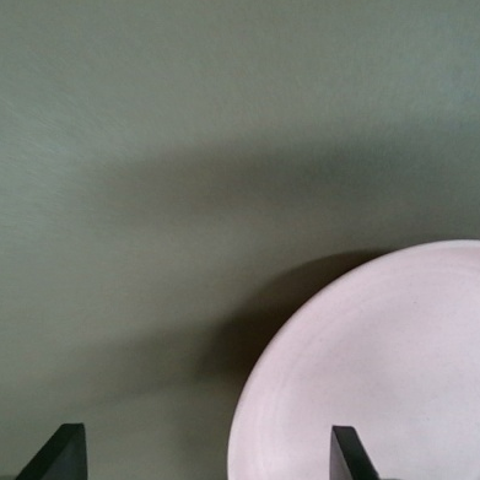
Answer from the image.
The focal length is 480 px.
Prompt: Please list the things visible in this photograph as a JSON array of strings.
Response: ["plate", "gripper fingers", "grey surface"]

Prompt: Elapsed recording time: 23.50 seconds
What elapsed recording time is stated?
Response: 23.50 seconds

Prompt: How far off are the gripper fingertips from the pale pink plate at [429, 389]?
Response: 137 mm

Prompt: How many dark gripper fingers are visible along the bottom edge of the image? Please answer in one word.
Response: Two

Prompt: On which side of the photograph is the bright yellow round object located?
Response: It is on the right, but it is pale pink, not yellow.

